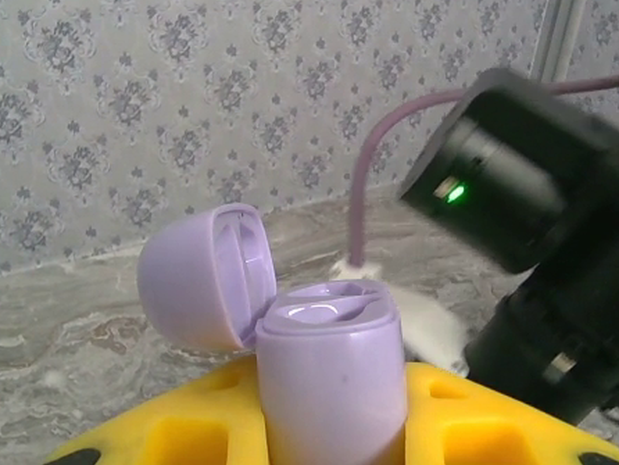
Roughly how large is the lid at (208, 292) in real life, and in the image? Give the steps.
Physical size ~ 1.8 cm
Opposite edges: (190, 217), (223, 348)
Size in pixels = sqrt((223 - 190)**2 + (348 - 217)**2) = 135 px
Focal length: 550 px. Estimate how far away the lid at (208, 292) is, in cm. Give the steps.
Distance from the camera = focal length * physical size / size in pixels = 550 * 1.8 / 135 = 7.3 cm
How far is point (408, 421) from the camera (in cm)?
7.0
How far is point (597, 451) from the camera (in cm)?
6.1
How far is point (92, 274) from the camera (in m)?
0.580
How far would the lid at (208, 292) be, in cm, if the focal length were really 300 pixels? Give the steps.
Distance from the camera = focal length * physical size / size in pixels = 300 * 1.8 / 135 = 4.0 cm
